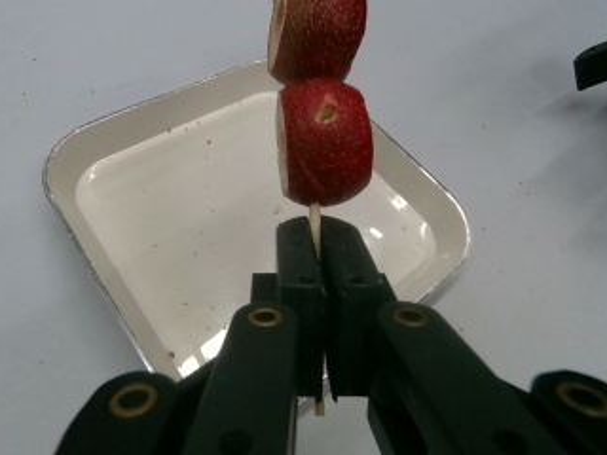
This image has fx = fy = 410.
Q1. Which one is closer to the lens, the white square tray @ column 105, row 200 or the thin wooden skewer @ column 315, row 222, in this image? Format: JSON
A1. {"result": "thin wooden skewer"}

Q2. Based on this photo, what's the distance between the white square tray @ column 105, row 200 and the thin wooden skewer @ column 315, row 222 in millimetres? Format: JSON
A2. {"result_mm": 125}

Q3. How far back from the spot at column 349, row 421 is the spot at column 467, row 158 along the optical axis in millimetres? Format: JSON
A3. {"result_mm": 87}

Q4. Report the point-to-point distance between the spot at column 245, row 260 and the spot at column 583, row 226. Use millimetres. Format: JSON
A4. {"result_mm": 183}

